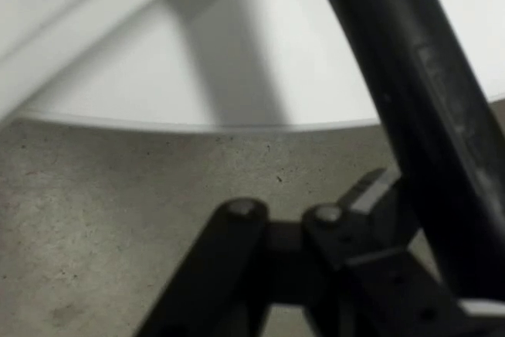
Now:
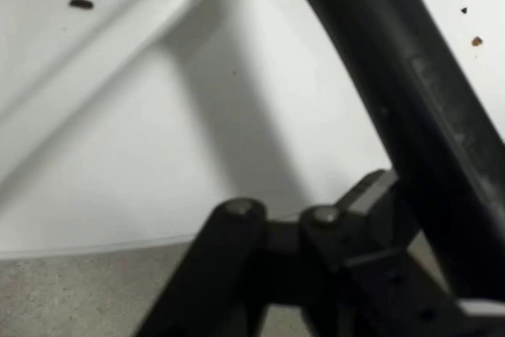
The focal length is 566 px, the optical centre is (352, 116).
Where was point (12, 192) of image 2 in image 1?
[96, 65]
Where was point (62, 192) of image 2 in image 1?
[140, 72]
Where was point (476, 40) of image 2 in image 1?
out of view
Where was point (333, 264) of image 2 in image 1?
on the gripper
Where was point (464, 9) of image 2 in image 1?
out of view
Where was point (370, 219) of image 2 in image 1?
on the gripper
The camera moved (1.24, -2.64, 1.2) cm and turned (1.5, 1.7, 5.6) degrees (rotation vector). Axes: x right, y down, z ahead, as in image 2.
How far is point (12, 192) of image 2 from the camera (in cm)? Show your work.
In image 1: (96, 65)
Lens distortion: small
Without the rotation = (96, 65) rotated by (-1.5, -1.7, -5.6) degrees = (73, 106)
Parallax in y = 106 − 192 = -86 px
Pixels from centre = 106 − 116 = -10 px
Depth = (focal length × move down − pixels from centre × move ahead) ÷ parallax = (566 × (-2.64) − (-10) × 1.2) ÷ (-86) = (-1494.24 − (-12)) ÷ (-86) = -1482.24 ÷ (-86) = 17.2 cm
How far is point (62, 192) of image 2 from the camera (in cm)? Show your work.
In image 1: (140, 72)
Lens distortion: small
Without the rotation = (140, 72) rotated by (-1.5, -1.7, -5.6) degrees = (118, 108)
Parallax in y = 108 − 192 = -84 px
Pixels from centre = 108 − 116 = -8 px
Depth = (focal length × move down − pixels from centre × move ahead) ÷ parallax = (566 × (-2.64) − (-8) × 1.2) ÷ (-84) = (-1494.24 − (-9.6)) ÷ (-84) = -1484.64 ÷ (-84) = 17.7 cm
